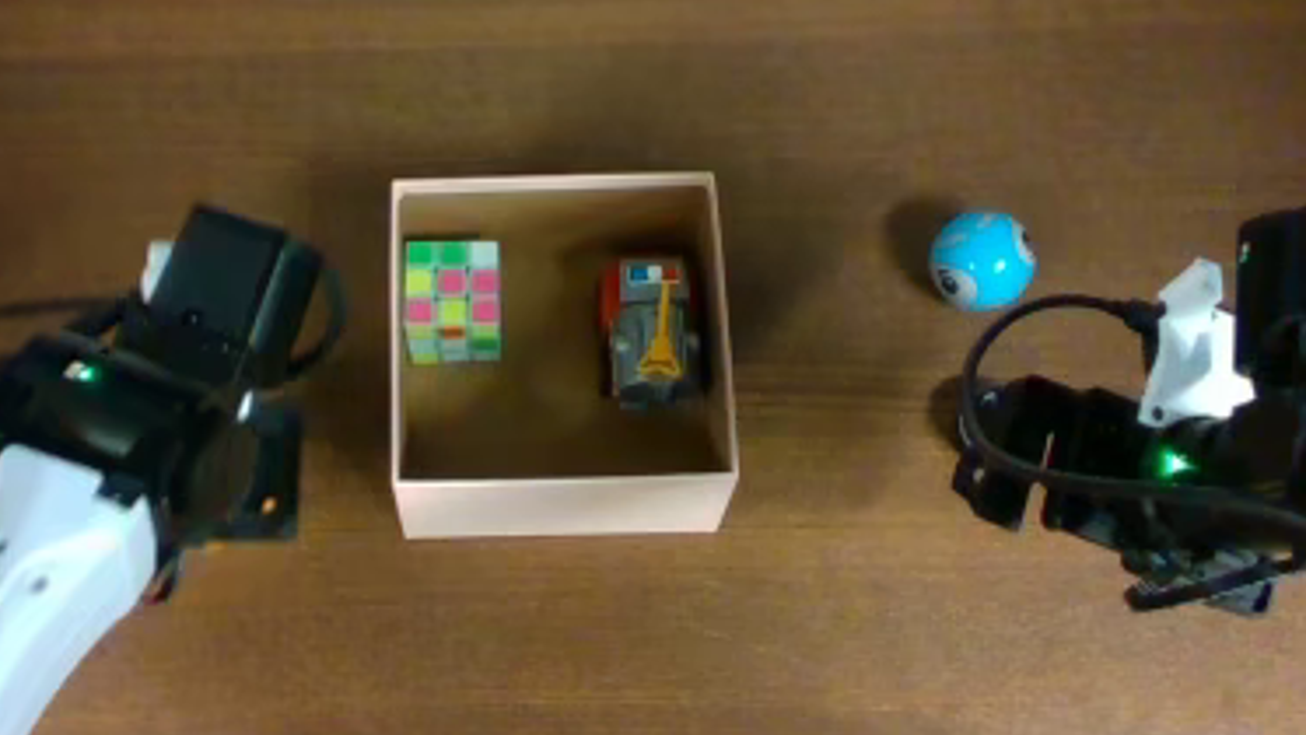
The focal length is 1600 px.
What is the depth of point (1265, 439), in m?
0.546
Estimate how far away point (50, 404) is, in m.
0.535
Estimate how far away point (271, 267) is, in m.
0.624
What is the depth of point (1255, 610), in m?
0.712
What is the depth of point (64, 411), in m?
0.534
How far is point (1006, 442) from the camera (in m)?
0.696
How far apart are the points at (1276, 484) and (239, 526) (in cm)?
42.1
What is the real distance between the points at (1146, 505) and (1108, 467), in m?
0.026
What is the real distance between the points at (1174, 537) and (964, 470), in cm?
12.1
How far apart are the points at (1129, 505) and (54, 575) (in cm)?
44.1
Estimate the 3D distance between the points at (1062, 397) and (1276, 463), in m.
0.171
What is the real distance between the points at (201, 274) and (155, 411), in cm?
8.6
